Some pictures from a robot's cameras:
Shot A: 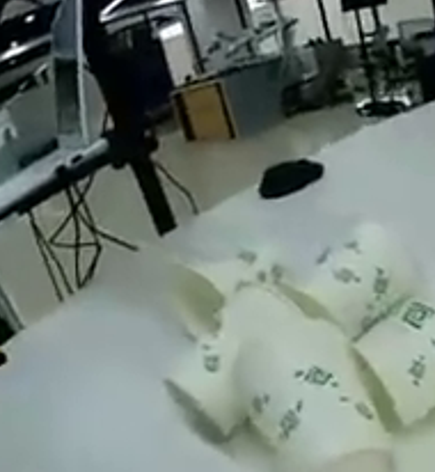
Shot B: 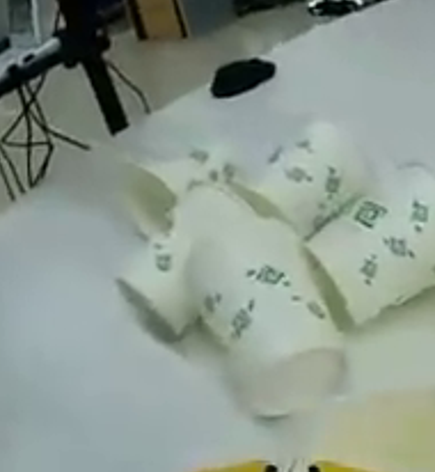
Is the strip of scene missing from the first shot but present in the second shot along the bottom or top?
bottom
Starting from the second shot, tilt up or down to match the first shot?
up
